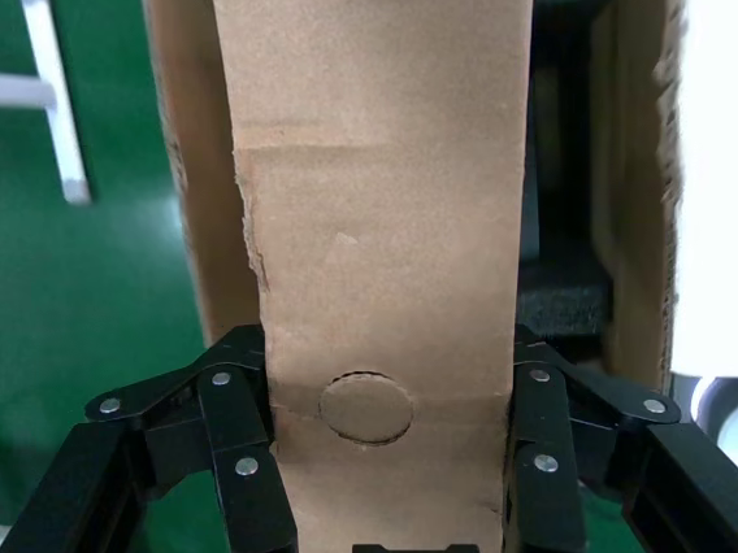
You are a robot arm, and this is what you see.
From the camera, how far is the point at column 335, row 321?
12 cm.

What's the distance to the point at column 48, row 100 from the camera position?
126 cm.

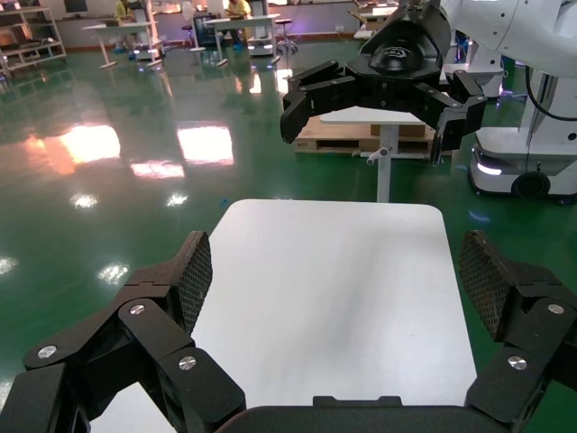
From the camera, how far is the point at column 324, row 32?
552 cm.

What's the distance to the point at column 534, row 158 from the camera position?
190 cm.

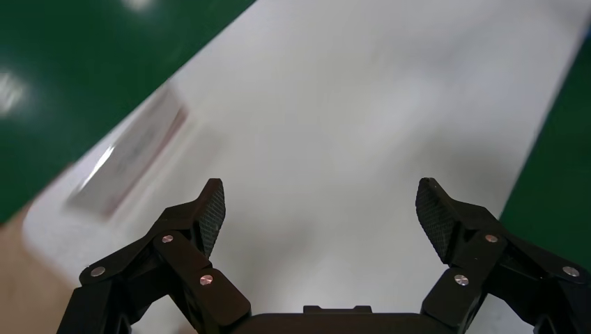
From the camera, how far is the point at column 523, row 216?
49 cm.

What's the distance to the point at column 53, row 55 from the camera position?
45 cm.

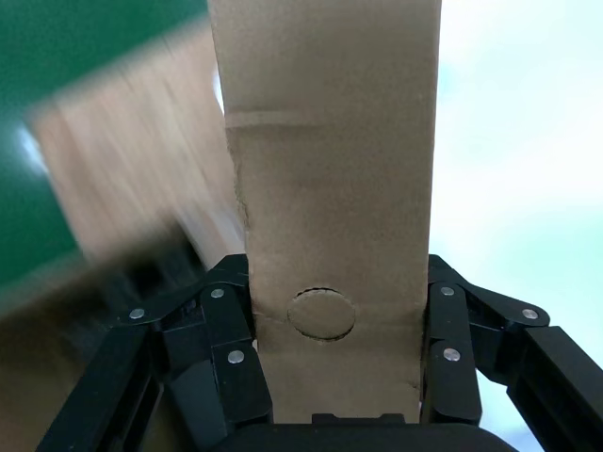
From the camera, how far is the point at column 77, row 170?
49 cm.

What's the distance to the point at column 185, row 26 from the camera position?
48 cm.

